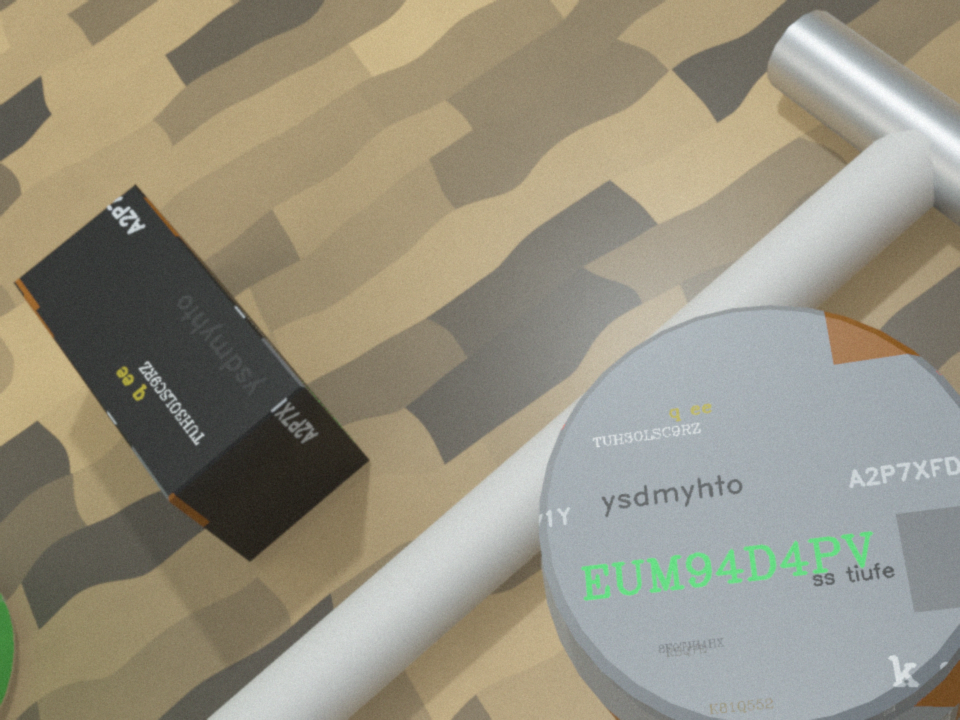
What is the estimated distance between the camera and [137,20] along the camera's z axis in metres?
0.52

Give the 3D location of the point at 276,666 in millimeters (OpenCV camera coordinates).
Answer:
(-55, 83, 369)

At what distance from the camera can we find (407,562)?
37.1cm

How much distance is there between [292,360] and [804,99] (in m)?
0.18

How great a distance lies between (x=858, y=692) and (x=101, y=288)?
0.847 feet

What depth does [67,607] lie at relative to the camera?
1.379 ft

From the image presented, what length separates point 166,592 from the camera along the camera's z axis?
41.4 cm

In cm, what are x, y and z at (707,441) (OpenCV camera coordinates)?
(4.1, 1.5, 24.9)

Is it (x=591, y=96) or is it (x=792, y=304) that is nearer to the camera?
(x=792, y=304)

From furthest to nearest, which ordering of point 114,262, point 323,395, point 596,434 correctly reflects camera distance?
point 323,395, point 114,262, point 596,434

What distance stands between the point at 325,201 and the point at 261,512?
0.390ft

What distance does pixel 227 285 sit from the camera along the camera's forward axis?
458 millimetres

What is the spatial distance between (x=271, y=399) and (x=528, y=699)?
107mm

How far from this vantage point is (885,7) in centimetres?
43.8

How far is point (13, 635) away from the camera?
1.363 ft

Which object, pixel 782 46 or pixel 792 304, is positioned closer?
pixel 792 304

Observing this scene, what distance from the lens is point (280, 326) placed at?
44.5 cm
